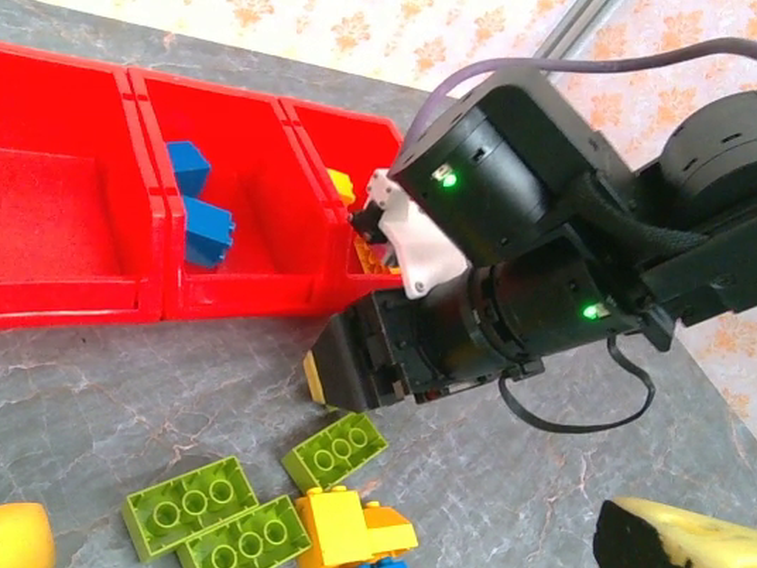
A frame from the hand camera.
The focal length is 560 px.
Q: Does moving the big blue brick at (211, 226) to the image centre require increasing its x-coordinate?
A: yes
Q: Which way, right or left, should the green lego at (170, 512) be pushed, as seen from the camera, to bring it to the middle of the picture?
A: right
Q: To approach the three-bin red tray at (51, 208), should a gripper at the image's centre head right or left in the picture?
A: left
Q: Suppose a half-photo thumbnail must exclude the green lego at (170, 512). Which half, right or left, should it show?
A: right
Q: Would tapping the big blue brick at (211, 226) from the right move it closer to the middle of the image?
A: no
